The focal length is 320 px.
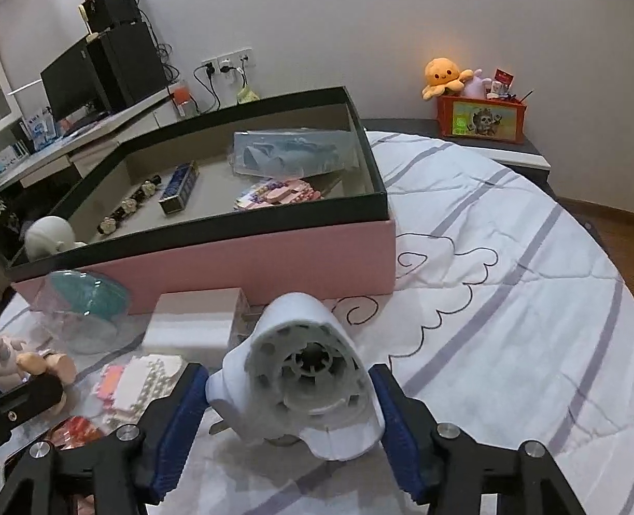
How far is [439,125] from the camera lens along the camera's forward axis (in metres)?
1.140

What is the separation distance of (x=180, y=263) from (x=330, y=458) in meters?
0.116

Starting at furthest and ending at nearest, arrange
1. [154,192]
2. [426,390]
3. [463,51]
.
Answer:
[463,51], [154,192], [426,390]

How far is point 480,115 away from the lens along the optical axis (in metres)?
0.953

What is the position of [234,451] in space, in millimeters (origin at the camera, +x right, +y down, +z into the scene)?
(-33, 81, 113)

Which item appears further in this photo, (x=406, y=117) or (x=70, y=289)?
(x=406, y=117)

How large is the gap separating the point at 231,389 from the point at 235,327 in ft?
0.178

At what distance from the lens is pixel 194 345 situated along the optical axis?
137 millimetres

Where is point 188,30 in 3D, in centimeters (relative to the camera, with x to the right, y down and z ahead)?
(-52.8, -103.6, 107.4)

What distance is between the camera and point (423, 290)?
162mm

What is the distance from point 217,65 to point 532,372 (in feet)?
4.899

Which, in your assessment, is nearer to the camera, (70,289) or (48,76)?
(70,289)

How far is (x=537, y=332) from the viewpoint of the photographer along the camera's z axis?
12.9cm

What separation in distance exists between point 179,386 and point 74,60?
5.870 ft

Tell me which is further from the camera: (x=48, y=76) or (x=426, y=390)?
(x=48, y=76)

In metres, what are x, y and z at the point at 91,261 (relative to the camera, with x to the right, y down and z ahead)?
(-0.130, -0.001, 0.153)

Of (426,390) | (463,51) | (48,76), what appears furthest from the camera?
(48,76)

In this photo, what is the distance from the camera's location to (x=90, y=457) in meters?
0.054

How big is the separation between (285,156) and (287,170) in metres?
0.012

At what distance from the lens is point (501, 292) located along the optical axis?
15.1 cm

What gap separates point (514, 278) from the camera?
6.15 inches

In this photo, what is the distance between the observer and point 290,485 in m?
0.100

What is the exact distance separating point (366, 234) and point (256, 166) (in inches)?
4.75
